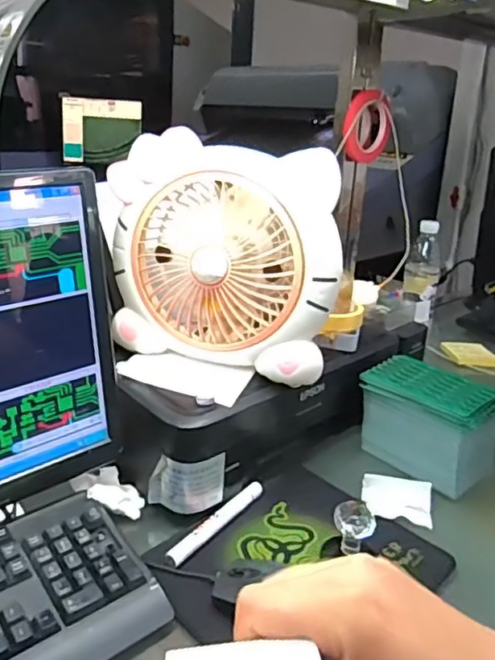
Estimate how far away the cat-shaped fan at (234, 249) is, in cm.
66.3
